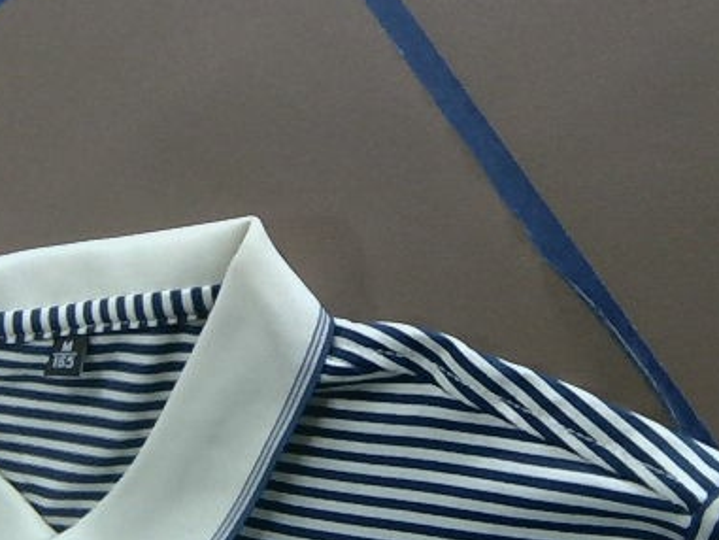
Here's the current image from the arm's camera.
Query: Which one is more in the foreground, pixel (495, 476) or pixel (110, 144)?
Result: pixel (495, 476)
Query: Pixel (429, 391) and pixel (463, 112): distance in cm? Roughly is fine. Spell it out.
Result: nine centimetres
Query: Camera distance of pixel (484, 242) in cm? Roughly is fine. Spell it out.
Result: twenty-six centimetres
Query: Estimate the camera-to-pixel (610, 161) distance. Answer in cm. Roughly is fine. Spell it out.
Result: twenty-six centimetres
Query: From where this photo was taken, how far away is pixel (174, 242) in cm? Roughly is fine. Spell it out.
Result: twenty-eight centimetres
